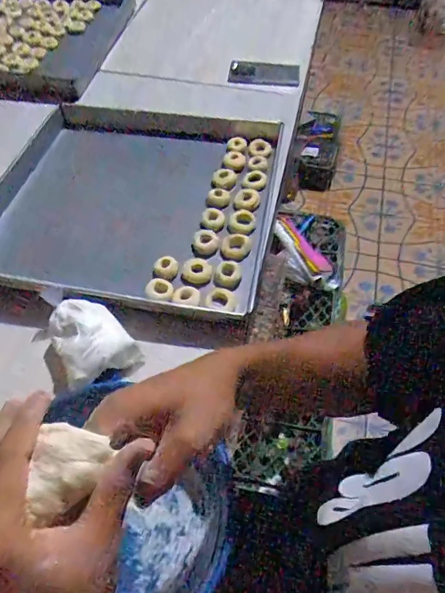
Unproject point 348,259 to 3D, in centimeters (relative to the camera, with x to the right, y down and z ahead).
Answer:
(57.5, -16.9, 201.0)

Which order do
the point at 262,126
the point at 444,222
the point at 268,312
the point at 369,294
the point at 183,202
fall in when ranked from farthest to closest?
the point at 444,222 → the point at 369,294 → the point at 183,202 → the point at 262,126 → the point at 268,312

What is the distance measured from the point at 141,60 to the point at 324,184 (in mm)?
1406

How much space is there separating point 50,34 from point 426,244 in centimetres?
177.7

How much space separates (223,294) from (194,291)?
44mm

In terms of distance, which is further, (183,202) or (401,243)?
(401,243)

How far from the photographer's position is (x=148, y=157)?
935 mm

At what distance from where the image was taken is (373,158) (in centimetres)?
244.8

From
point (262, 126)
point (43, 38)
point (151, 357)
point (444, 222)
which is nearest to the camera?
point (151, 357)

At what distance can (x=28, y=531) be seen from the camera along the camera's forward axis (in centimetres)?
23.4

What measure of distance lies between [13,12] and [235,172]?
0.901 metres

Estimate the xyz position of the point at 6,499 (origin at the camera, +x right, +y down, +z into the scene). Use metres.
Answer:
(-0.115, 0.108, 0.234)

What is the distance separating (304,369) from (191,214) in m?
0.735

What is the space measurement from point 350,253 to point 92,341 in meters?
1.657

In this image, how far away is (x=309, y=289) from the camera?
2.952 ft

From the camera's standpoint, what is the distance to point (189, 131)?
96.3 cm

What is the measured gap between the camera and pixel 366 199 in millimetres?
2435

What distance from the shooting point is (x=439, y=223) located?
7.244 ft

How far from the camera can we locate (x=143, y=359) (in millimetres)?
612

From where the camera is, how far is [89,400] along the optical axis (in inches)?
20.19

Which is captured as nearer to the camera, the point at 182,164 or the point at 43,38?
the point at 182,164

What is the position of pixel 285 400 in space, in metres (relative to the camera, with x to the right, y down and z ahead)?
(0.059, 0.098, 0.414)
